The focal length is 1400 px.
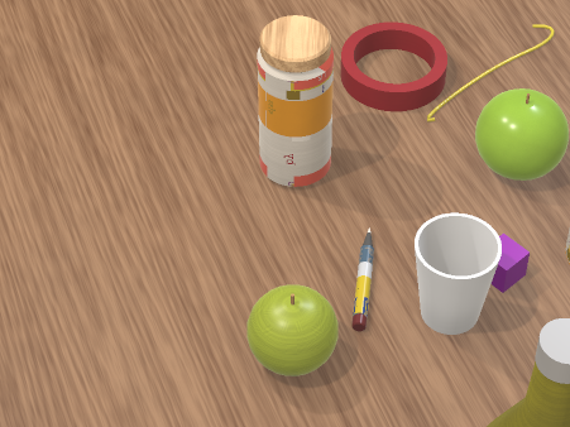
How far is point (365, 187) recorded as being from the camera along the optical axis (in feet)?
3.963

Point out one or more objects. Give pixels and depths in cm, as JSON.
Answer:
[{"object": "cup", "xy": [460, 257], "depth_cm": 110.2}]

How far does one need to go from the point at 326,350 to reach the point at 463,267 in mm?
141

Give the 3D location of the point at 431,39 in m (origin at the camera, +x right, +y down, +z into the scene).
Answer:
(0.138, -0.163, 1.304)

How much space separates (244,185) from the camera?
1211 millimetres

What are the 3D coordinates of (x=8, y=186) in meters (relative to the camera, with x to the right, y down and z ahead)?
(-0.235, -0.023, 1.211)

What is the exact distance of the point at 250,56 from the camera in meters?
1.324

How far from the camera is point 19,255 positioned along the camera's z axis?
115.8cm

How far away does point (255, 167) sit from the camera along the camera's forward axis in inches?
48.23

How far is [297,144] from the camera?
1163 millimetres

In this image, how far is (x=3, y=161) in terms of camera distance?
1.232 m

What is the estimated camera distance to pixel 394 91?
125.5 centimetres
